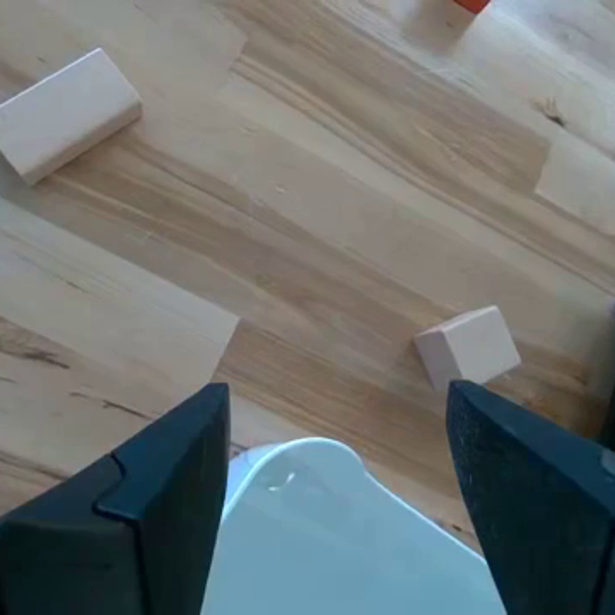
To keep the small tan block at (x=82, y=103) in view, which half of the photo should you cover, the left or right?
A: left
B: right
B
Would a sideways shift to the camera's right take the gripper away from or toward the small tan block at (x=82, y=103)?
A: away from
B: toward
A
